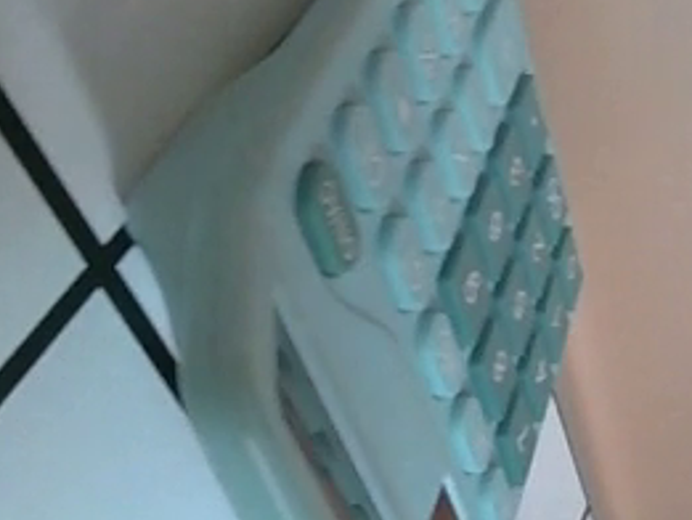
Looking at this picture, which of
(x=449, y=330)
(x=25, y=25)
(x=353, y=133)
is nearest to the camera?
(x=25, y=25)

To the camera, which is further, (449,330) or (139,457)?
(449,330)

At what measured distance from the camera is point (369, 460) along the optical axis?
6.09 inches

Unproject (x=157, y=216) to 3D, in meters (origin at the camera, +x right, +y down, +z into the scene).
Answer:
(-0.027, -0.006, 0.149)

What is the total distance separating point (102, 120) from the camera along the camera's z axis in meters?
0.144

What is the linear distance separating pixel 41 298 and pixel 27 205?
1.3 centimetres

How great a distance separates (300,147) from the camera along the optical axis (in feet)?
0.472

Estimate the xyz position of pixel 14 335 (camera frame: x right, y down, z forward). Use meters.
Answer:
(-0.043, 0.010, 0.135)

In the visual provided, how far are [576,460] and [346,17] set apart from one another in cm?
21.2

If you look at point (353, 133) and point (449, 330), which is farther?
point (449, 330)

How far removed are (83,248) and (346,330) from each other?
0.039 meters

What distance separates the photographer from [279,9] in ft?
0.572

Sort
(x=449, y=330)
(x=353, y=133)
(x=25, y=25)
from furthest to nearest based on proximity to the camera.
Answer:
(x=449, y=330), (x=353, y=133), (x=25, y=25)

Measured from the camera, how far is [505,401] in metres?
0.204

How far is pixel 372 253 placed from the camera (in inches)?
6.31

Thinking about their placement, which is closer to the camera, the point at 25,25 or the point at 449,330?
the point at 25,25

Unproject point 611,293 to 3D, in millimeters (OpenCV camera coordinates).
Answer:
(75, 9, 296)

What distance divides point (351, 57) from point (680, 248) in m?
0.148

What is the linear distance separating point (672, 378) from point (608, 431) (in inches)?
1.39

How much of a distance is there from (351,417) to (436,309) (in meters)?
0.035

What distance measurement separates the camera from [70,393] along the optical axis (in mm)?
144

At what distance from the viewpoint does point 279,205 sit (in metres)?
0.138

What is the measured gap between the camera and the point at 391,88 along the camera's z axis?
16.6cm
